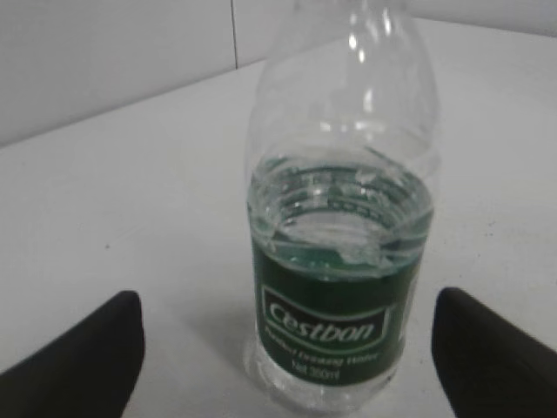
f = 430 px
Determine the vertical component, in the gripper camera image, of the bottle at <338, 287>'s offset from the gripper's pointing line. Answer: up: 0.005 m
